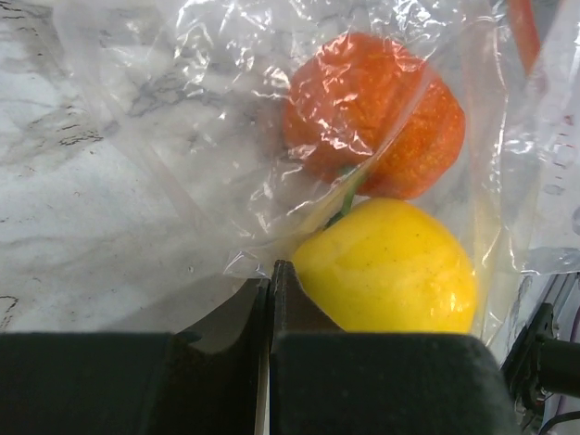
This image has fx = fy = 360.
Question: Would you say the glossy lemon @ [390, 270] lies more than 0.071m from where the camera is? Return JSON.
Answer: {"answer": true}

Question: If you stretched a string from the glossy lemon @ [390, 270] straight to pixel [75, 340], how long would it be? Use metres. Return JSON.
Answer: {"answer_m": 0.122}

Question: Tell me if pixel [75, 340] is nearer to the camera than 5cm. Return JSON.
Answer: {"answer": true}

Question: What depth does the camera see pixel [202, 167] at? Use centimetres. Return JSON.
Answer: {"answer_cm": 15.4}

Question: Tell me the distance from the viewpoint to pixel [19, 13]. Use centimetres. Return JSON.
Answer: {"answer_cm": 11.4}

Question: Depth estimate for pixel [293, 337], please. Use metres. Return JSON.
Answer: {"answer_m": 0.033}

